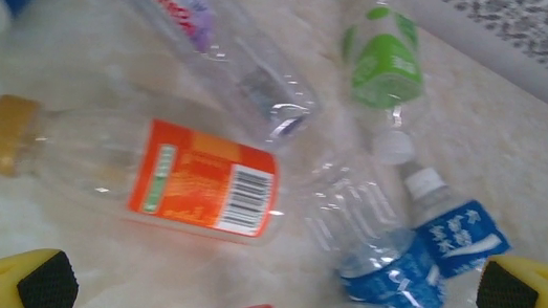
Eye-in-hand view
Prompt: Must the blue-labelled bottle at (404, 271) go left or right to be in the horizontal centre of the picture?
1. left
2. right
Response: 1

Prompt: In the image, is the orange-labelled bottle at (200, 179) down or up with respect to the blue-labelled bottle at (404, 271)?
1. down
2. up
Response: 2

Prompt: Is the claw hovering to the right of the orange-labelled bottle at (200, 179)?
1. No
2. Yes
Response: 2

